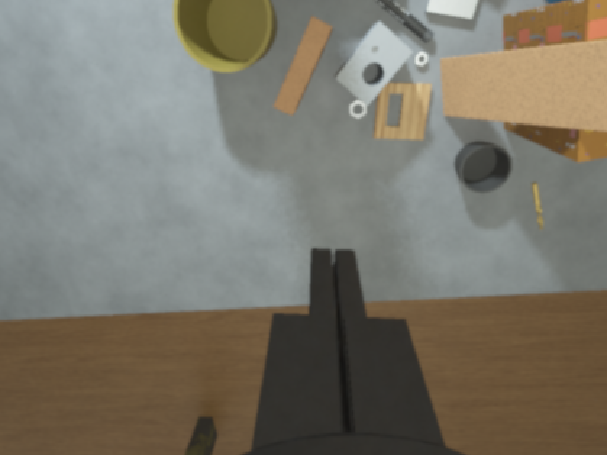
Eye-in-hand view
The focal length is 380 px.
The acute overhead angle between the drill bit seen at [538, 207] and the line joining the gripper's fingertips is 67°.
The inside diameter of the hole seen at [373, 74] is 2 centimetres.
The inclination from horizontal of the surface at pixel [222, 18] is 0°.
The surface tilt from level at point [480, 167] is 0°.
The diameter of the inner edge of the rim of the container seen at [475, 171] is 5 centimetres.
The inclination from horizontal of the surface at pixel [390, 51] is 0°.
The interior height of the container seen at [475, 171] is 3 centimetres.
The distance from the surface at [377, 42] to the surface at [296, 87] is 9 centimetres.
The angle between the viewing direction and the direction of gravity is 26°.
